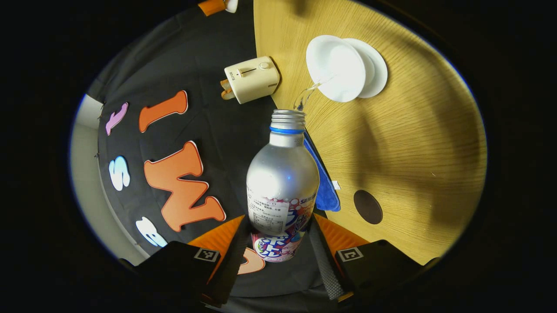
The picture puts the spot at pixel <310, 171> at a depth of 9.4 centimeters.
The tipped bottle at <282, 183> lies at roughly 8.7 centimeters from the camera.
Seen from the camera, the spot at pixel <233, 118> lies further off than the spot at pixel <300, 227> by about 44.5 centimeters.
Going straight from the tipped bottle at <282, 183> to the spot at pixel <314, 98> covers 27.6 centimeters.
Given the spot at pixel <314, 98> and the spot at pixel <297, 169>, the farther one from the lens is the spot at pixel <314, 98>.
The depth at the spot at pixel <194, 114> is 51.9 centimeters.
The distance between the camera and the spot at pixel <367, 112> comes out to 15.8 centimeters.
